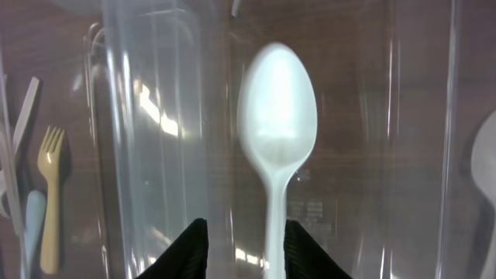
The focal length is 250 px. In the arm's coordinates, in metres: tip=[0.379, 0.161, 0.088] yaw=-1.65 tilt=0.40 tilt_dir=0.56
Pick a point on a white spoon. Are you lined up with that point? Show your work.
White spoon: pixel (276, 105)
Spot straight below the gripper: (278, 172)
Offset right in the picture: about -0.002 m
Offset up in the picture: about 0.050 m
Picture right, in the arm's axes = (cos(yaw), sin(yaw)) = (cos(-1.65), sin(-1.65)) = (-0.079, -0.997)
Picture up, in the arm's axes = (-sin(yaw), cos(yaw)) = (0.997, -0.079)
Move = offset right * picture right + offset up * picture up = -0.002 * (-0.079, -0.997) + 0.050 * (0.997, -0.079) = (0.050, -0.002) m
New position = tip + move = (0.379, 0.161) + (0.050, -0.002) = (0.429, 0.159) m
Length of the move = sqrt(0.050^2 + (-0.002)^2) = 0.050 m
Lined up (within 0.02 m)? 0.050 >= 0.02, so no
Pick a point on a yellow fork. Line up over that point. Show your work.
Yellow fork: pixel (49, 156)
Spot straight below the gripper: (278, 172)
Offset right in the picture: about -0.220 m
Offset up in the picture: about 0.002 m
Picture right, in the arm's axes = (cos(yaw), sin(yaw)) = (cos(-1.65), sin(-1.65)) = (-0.079, -0.997)
Picture up, in the arm's axes = (-sin(yaw), cos(yaw)) = (0.997, -0.079)
Move = offset right * picture right + offset up * picture up = -0.220 * (-0.079, -0.997) + 0.002 * (0.997, -0.079) = (0.019, 0.219) m
New position = tip + move = (0.379, 0.161) + (0.019, 0.219) = (0.398, 0.380) m
Length of the move = sqrt(0.019^2 + 0.219^2) = 0.220 m
Lined up before moving (within 0.02 m)? 0.220 >= 0.02, so no
